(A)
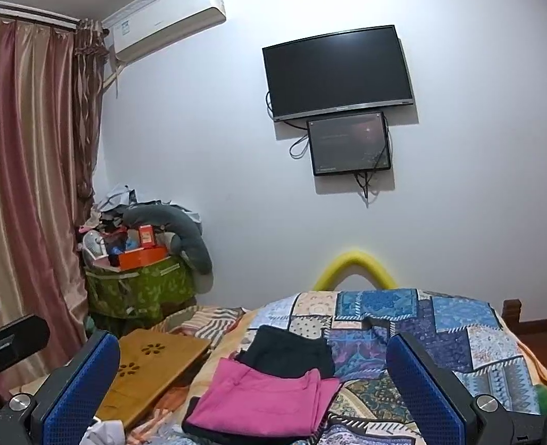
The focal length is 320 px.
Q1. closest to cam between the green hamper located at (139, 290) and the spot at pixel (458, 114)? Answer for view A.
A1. The spot at pixel (458, 114) sits closer.

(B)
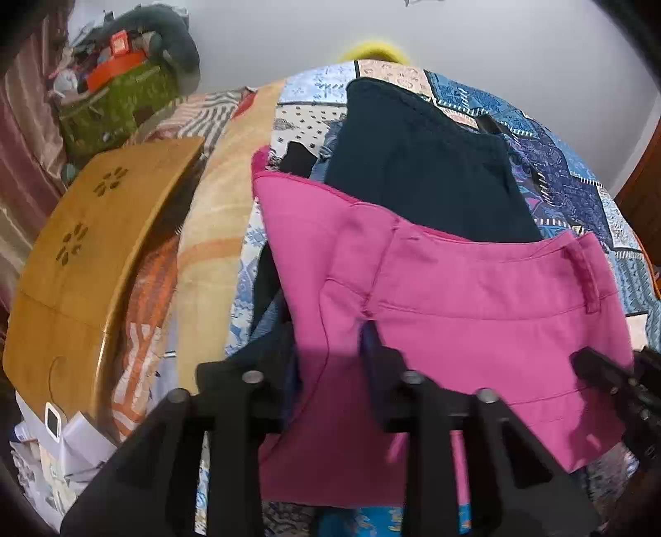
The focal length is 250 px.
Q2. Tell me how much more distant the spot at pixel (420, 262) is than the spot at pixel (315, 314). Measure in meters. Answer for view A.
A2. Close to 0.63 meters.

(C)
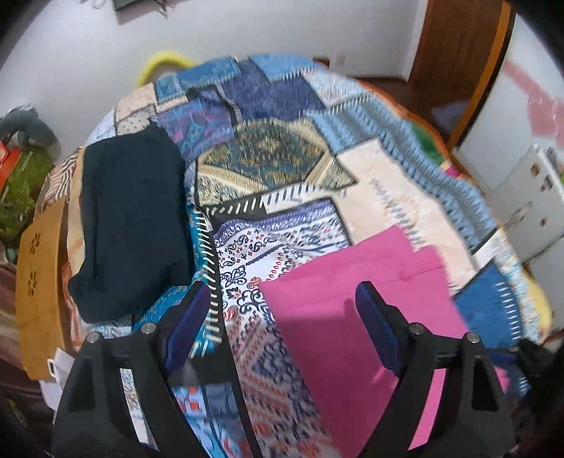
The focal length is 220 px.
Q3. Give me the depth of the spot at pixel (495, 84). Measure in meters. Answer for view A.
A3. Looks like 1.25 meters.

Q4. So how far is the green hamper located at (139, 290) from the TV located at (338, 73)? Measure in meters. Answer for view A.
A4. Approximately 1.54 meters.

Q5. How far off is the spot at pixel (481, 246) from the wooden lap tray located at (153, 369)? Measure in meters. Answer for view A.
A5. The distance is about 1.59 meters.

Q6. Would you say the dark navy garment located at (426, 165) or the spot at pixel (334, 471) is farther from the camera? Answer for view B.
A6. The farther one is the dark navy garment located at (426, 165).

